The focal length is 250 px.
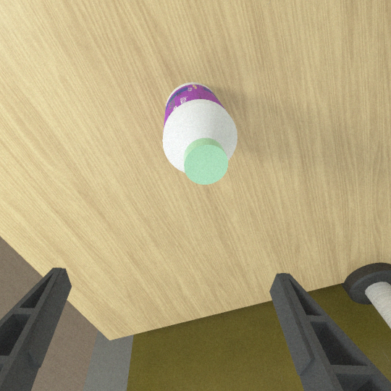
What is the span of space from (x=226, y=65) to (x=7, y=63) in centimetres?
23.6

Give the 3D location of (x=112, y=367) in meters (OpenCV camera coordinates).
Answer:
(-0.396, 0.818, 1.172)

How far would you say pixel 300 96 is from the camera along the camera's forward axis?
30.4 cm

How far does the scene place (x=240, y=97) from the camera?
0.977ft

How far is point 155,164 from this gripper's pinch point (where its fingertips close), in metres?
0.24

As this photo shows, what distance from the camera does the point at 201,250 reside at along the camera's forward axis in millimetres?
422

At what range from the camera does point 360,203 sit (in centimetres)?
39.4

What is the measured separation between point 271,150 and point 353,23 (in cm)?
14.5

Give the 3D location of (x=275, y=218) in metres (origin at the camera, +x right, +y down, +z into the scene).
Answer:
(0.119, 0.035, 0.398)

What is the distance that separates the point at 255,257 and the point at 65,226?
31.4 cm

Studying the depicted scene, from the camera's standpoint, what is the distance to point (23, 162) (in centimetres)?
31.5

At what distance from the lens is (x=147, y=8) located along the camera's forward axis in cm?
24.4

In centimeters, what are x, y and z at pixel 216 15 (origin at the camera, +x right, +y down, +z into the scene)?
(2.0, -17.8, 25.4)

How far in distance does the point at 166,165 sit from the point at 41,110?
0.538 feet

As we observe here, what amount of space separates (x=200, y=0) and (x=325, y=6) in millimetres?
121

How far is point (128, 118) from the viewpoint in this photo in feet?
0.98

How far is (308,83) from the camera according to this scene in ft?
0.97

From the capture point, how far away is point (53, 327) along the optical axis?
0.310 feet

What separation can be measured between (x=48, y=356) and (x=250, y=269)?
210.5cm
